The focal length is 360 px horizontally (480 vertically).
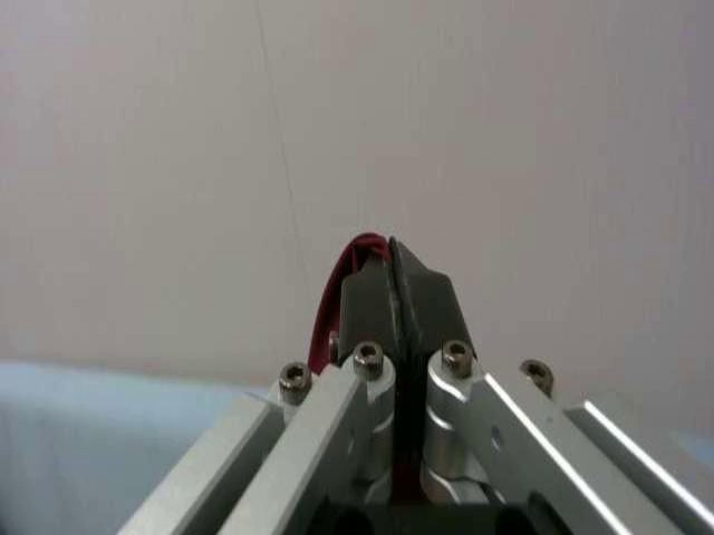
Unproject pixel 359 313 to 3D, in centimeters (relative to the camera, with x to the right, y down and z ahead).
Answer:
(0.2, 1.0, 11.0)

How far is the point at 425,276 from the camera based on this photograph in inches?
4.73

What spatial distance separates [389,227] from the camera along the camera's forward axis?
0.479 m

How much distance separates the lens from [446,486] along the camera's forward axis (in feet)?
0.314

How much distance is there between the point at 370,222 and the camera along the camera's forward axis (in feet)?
1.597

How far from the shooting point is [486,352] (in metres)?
0.489

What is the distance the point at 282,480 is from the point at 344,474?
0.73 inches

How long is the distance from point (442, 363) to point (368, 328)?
23 millimetres

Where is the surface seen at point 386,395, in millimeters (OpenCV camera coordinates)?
(8, 23, 89)

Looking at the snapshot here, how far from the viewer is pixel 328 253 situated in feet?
1.703

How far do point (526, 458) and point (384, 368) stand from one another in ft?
0.118

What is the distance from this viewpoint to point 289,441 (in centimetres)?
6.8

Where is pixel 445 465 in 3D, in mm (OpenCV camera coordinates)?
(24, 39, 95)

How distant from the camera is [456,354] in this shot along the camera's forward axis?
9.3 cm

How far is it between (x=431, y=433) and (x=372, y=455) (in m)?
0.016

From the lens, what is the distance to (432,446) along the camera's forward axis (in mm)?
95
